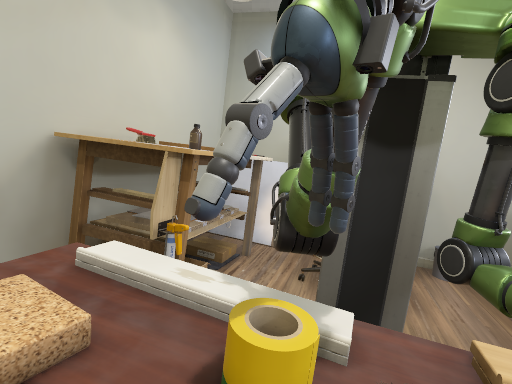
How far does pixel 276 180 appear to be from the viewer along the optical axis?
315.4 centimetres

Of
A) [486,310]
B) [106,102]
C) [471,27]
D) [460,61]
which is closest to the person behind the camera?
[471,27]

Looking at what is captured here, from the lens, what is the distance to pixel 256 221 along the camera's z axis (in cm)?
305.4

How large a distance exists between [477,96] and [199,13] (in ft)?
8.837

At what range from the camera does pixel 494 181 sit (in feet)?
1.881

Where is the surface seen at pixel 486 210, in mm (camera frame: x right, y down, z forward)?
(475, 38, 585)

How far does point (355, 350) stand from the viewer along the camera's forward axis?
26.6 centimetres

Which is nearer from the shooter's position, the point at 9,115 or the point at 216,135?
the point at 9,115

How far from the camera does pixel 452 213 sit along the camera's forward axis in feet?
9.057

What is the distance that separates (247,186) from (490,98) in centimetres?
271.1

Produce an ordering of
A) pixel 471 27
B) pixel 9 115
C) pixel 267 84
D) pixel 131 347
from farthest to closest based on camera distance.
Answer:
pixel 9 115 → pixel 471 27 → pixel 131 347 → pixel 267 84

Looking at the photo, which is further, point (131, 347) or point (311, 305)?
point (311, 305)

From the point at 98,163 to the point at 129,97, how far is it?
0.527 meters

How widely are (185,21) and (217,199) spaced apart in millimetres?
2829

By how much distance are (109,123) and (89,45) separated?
1.514ft

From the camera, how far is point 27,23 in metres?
1.350

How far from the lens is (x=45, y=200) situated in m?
1.565

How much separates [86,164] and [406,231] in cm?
163.8

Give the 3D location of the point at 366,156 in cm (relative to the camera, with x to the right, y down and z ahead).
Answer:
(30.1, -9.7, 77.3)

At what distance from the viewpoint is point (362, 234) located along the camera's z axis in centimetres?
79.4

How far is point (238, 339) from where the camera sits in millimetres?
177

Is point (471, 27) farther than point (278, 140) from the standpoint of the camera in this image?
No

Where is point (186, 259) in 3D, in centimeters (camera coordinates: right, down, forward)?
(-47.0, 45.7, 191.9)
